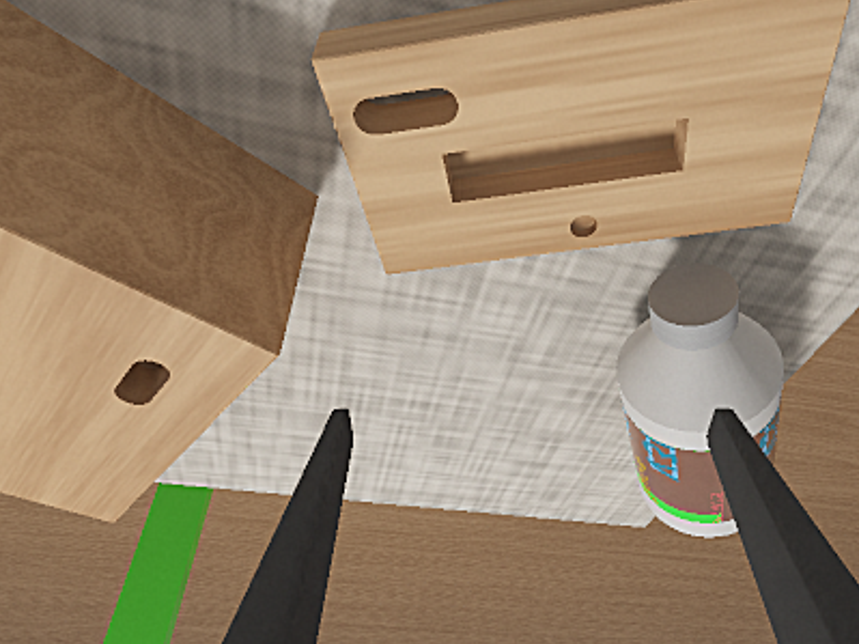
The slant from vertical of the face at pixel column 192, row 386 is 90 deg.
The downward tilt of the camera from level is 44 deg.
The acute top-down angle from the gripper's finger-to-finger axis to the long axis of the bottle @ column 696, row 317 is 73 deg.
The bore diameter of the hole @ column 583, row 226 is 1 cm.
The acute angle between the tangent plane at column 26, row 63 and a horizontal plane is 90 deg.
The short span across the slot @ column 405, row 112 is 1 cm.
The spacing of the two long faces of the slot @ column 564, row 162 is 2 cm.
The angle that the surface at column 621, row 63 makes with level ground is 0 deg.
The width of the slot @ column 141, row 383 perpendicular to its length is 1 cm.
